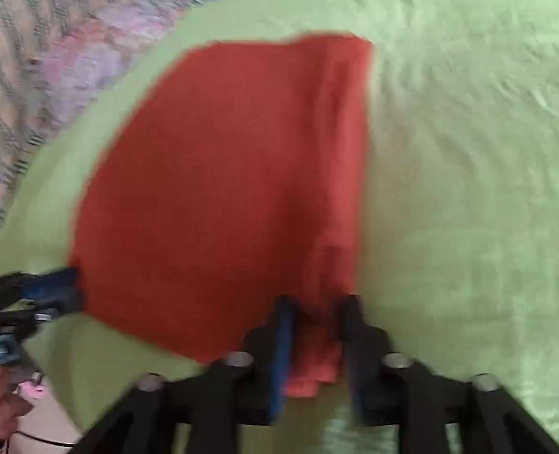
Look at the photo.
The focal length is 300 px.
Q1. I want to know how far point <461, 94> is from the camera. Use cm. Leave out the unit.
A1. 18.2

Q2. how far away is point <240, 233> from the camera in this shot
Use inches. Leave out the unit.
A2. 5.9

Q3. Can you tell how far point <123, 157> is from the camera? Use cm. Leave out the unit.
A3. 22.7

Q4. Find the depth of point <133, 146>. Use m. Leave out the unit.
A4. 0.230

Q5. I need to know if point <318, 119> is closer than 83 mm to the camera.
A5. No.

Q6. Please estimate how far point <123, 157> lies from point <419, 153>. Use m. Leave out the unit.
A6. 0.233

